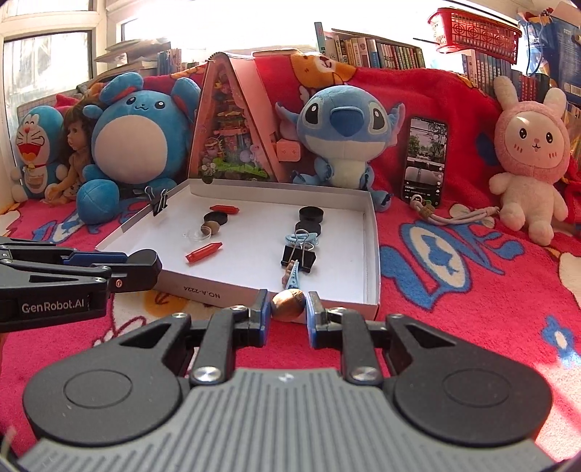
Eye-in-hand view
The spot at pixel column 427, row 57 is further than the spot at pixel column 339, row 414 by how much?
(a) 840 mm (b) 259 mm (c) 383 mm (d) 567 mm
(c) 383 mm
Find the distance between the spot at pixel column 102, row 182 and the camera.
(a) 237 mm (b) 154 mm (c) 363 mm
(c) 363 mm
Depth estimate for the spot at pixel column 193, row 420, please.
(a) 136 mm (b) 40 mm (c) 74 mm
(b) 40 mm
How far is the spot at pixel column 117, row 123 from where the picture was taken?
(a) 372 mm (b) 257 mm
(a) 372 mm
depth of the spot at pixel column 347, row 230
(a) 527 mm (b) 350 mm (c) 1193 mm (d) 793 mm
(b) 350 mm
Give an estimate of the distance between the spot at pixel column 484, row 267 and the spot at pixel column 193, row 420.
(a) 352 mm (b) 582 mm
(a) 352 mm
